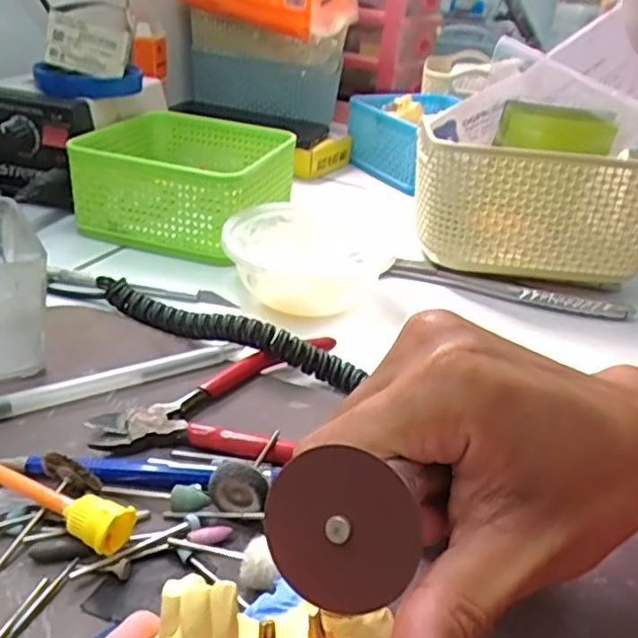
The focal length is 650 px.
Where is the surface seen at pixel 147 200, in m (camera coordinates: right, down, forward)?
(-0.113, -0.078, 0.429)

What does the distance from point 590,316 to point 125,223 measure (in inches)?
12.45

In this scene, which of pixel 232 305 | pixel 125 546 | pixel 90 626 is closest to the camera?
pixel 90 626

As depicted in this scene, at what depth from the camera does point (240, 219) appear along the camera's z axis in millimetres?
405

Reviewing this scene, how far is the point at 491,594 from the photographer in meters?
0.154

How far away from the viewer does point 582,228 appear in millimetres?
417

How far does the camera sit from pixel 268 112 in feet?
2.276

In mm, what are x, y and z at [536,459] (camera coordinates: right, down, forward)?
(56, 36, 168)

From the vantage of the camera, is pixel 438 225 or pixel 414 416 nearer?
pixel 414 416

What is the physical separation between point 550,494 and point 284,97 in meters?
0.596

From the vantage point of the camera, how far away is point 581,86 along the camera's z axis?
391 millimetres

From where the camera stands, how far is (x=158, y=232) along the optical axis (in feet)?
1.438

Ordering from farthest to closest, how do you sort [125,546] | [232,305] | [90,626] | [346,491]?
1. [232,305]
2. [125,546]
3. [90,626]
4. [346,491]

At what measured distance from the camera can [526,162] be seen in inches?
15.67

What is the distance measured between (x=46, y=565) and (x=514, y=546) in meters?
0.157

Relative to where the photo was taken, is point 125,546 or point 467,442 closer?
point 467,442

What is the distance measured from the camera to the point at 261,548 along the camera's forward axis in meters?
0.219

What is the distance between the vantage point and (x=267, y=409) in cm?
31.0

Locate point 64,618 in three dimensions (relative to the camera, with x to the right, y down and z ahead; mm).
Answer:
(-81, 96, 207)

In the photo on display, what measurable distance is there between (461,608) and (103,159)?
1.204 feet

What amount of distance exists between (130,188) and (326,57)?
371 mm

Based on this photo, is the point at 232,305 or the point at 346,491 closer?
the point at 346,491

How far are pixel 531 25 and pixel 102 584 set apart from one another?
1522 mm
